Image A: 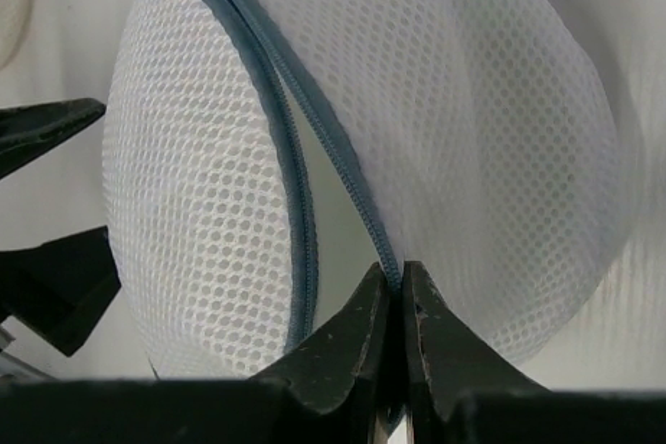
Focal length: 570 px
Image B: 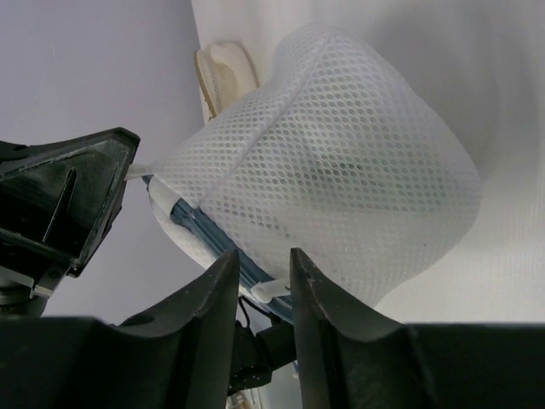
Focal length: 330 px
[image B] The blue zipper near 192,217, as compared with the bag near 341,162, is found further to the left in the image.
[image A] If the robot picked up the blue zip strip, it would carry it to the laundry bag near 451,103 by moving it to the right in the frame.
